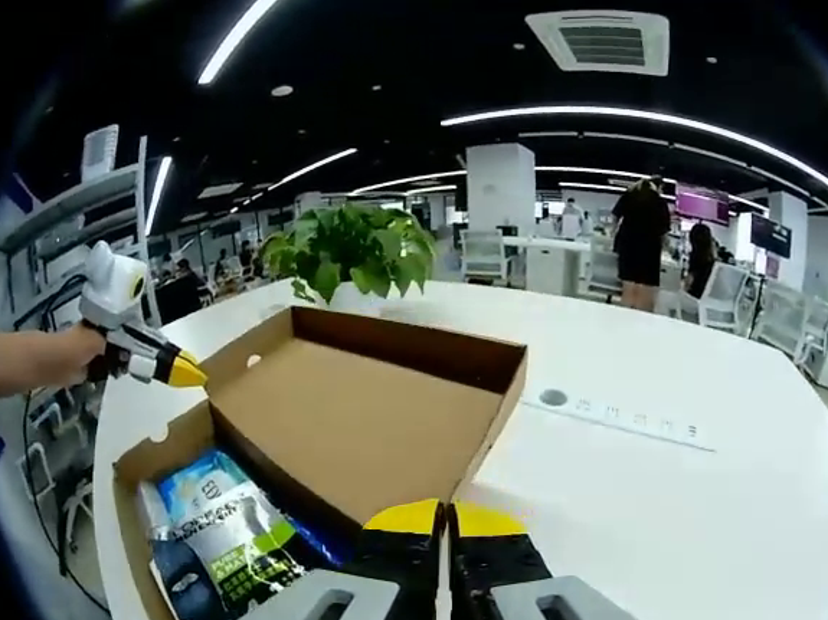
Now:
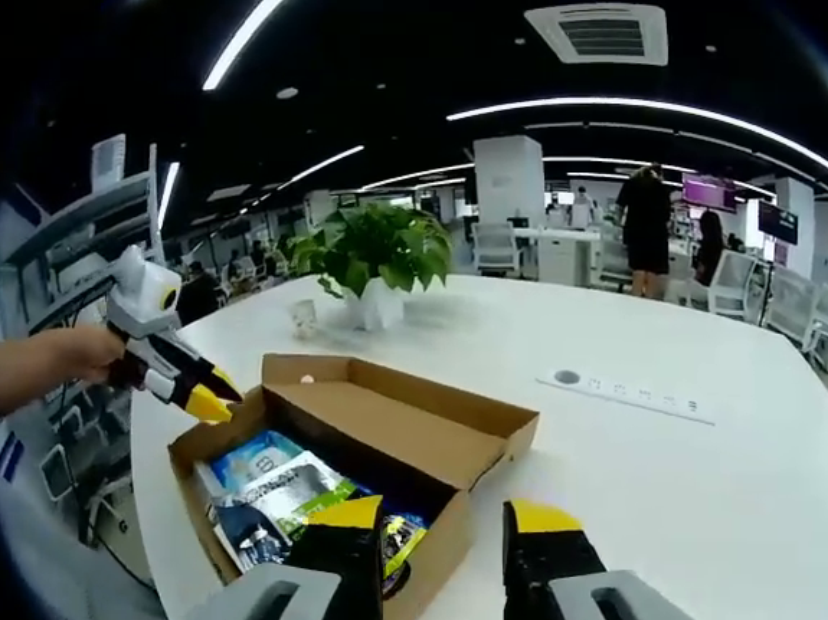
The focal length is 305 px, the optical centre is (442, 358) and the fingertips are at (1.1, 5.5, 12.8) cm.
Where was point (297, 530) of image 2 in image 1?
[227, 578]
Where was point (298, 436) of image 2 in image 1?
[243, 460]
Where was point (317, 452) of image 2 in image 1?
[259, 482]
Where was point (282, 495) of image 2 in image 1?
[219, 532]
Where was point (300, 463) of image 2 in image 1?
[241, 495]
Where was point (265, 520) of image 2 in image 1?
[197, 561]
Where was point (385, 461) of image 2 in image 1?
[320, 507]
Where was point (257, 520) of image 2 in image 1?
[189, 560]
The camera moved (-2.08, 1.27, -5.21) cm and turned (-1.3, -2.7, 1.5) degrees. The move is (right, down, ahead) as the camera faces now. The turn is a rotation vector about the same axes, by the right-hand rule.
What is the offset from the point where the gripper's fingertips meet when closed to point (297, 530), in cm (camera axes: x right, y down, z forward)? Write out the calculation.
In image 1: (227, 578)
Lens distortion: too large to triangulate
Depth ≈ 18.1 cm
Right of the camera ≈ -10.7 cm
Down from the camera ≈ 12.7 cm
From the fingertips = (right, down, depth) - fingertips = (-10.7, 12.7, 18.1) - (1.1, 5.5, 12.8) = (-11.8, 7.2, 5.3) cm
Would the fingertips close on that exact spot? no
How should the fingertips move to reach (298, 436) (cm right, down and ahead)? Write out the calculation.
In image 1: (243, 460)
Lens distortion: too large to triangulate
Depth ≈ 31.0 cm
Right of the camera ≈ -16.2 cm
Down from the camera ≈ 8.8 cm
From the fingertips = (right, down, depth) - fingertips = (-16.2, 8.8, 31.0) - (1.1, 5.5, 12.8) = (-17.3, 3.3, 18.2) cm
Would the fingertips close on that exact spot? no
